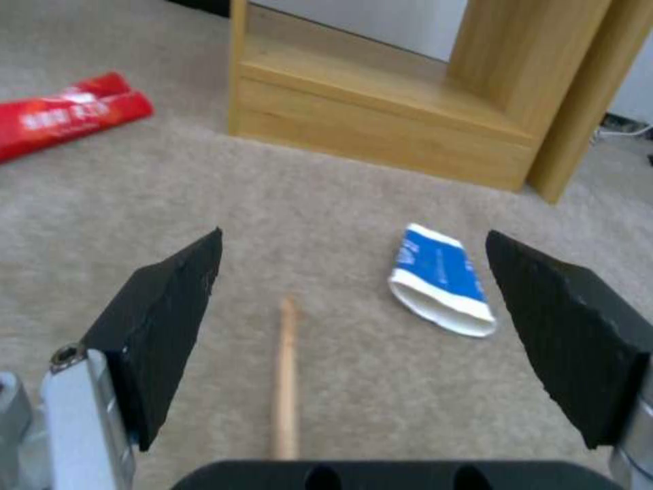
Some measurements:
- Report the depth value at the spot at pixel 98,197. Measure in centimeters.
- approx. 40.2 centimeters
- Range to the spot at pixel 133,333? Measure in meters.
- approx. 0.073 meters
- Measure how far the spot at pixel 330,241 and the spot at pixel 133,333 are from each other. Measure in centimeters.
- approx. 38.9 centimeters
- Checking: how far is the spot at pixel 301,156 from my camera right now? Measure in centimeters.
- approx. 58.4 centimeters
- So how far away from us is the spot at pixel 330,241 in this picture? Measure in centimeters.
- approx. 45.9 centimeters
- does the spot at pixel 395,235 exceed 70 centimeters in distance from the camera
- no
